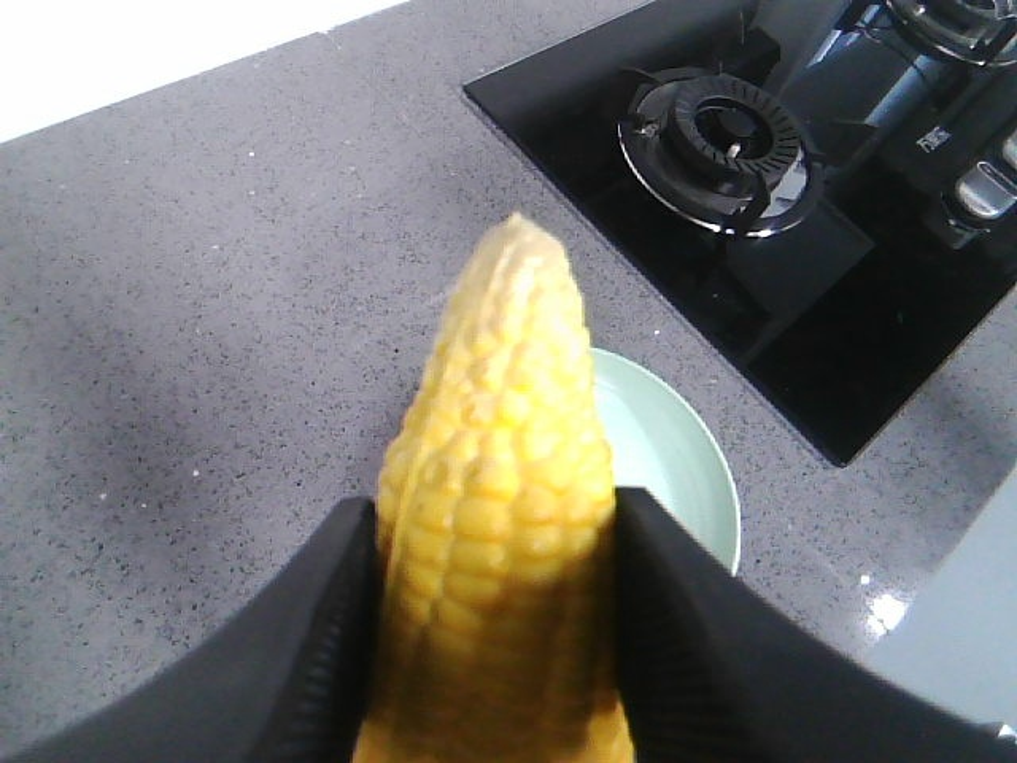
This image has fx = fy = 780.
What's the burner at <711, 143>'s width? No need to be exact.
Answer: My estimate is 16 cm.
